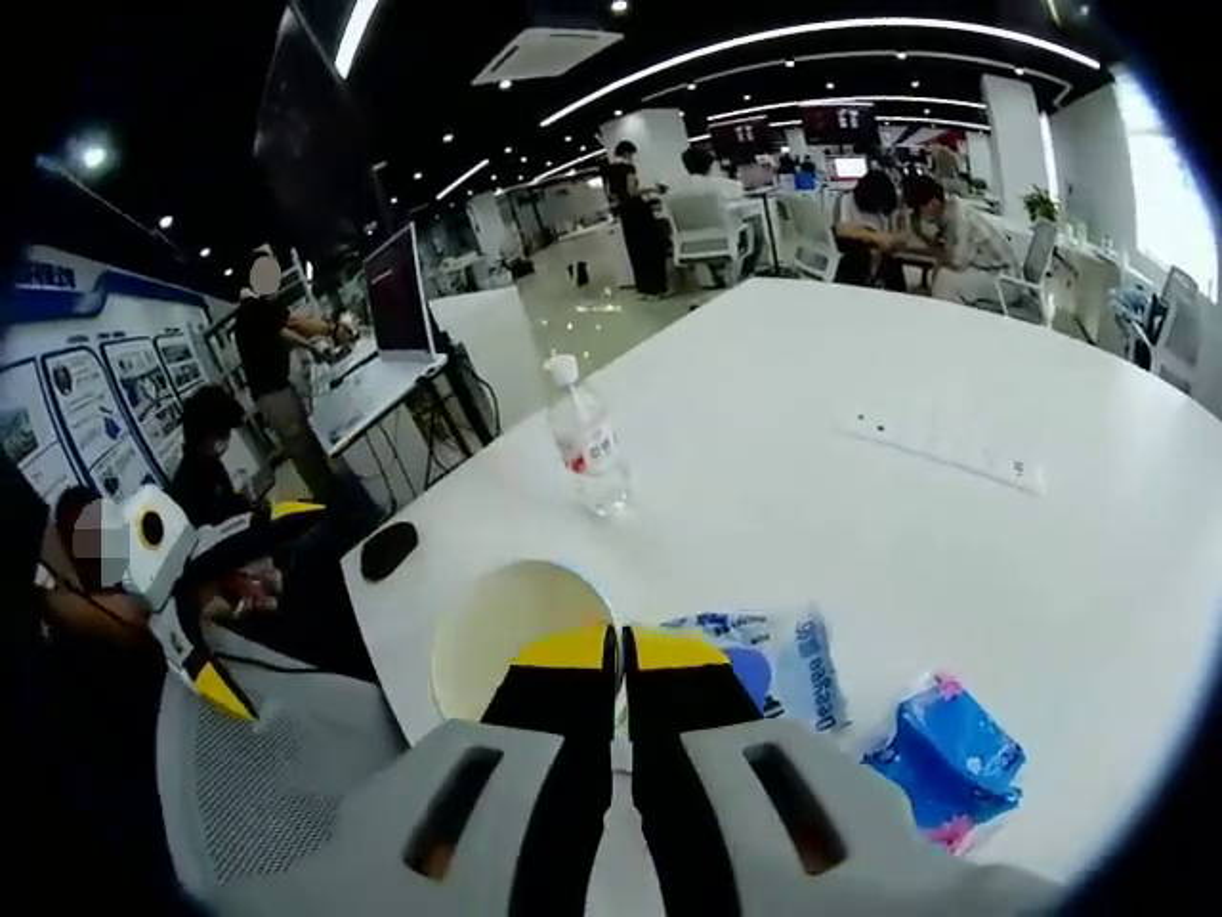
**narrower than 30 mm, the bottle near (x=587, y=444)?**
No.

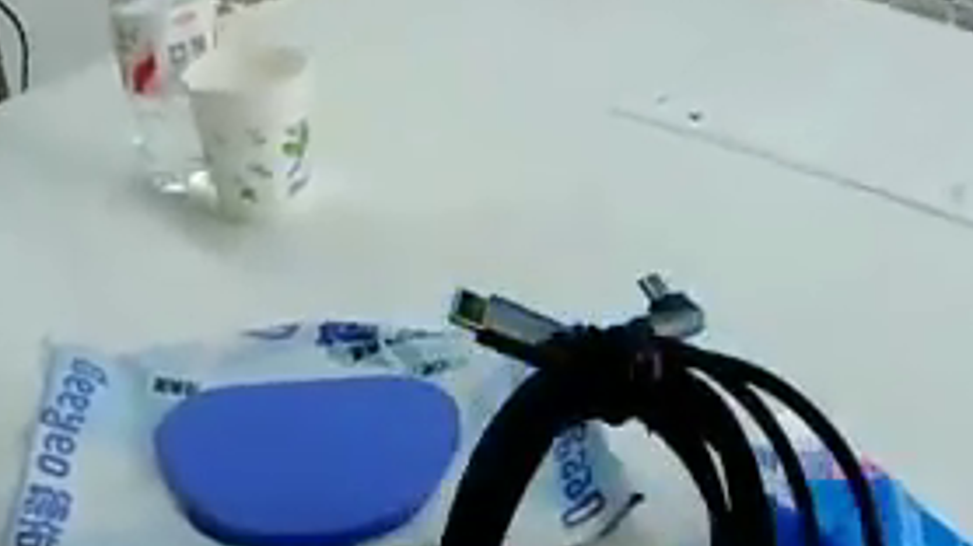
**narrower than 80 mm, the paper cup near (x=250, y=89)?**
Yes.

